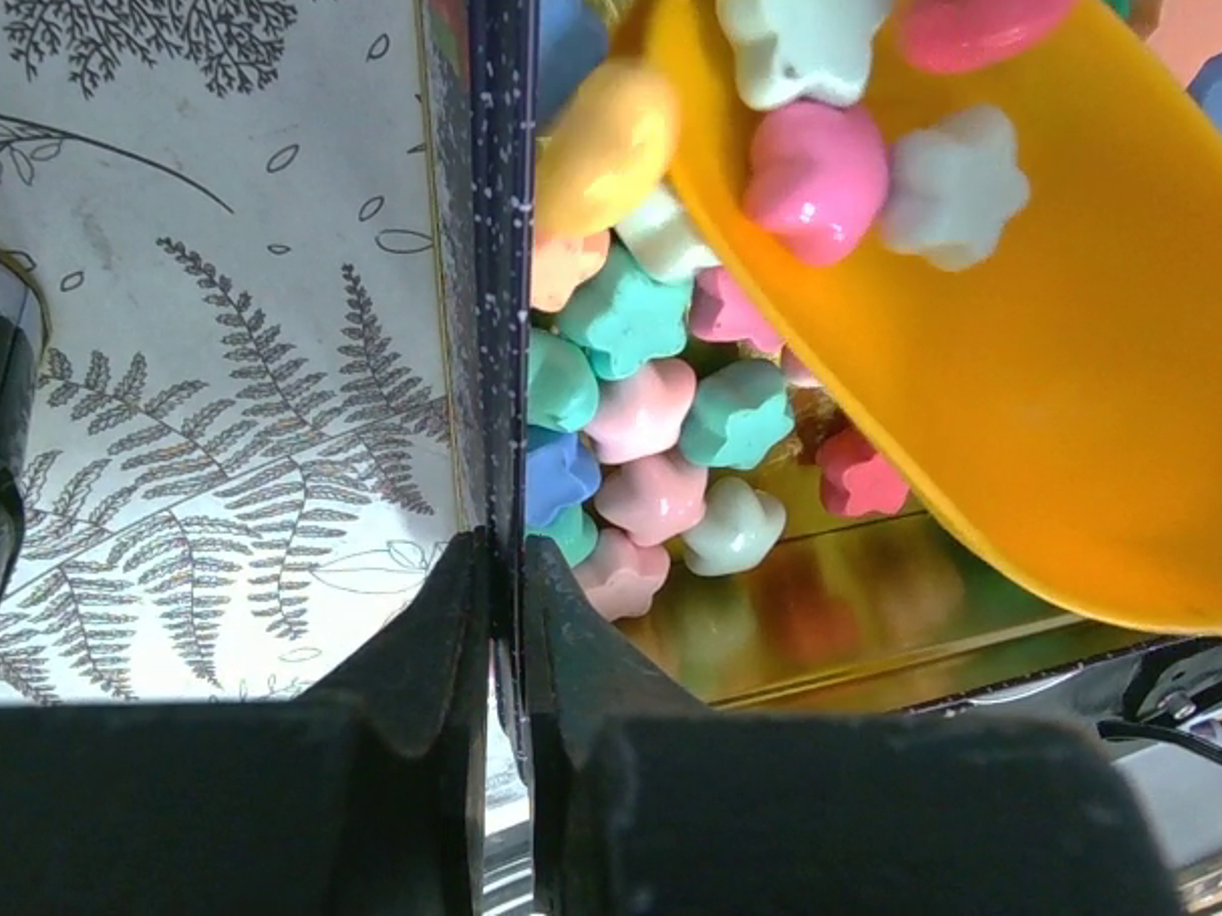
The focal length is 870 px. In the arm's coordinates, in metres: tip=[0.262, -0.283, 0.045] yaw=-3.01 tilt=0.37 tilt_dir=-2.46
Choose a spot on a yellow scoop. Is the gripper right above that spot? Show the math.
Yellow scoop: at (1108, 387)
Going straight down, the gripper lands at: (468, 455)
Error right in the image ≈ 0.080 m
Error up in the image ≈ 0.038 m
Image right, in the arm's axes = (cos(yaw), sin(yaw)) = (cos(-3.01), sin(-3.01)) = (-0.991, -0.131)
Image up, in the arm's axes = (-sin(yaw), cos(yaw)) = (0.131, -0.991)
Move = error right × image right + error up × image up = 0.080 × (-0.991, -0.131) + 0.038 × (0.131, -0.991) = (-0.074, -0.048) m
Target = tip + move = (0.262, -0.283) + (-0.074, -0.048) = (0.188, -0.331) m
Length of the move = √((-0.074)² + (-0.048)²) = 0.088 m
Lined up (within 0.02 m)? 0.088 ≥ 0.02, so no
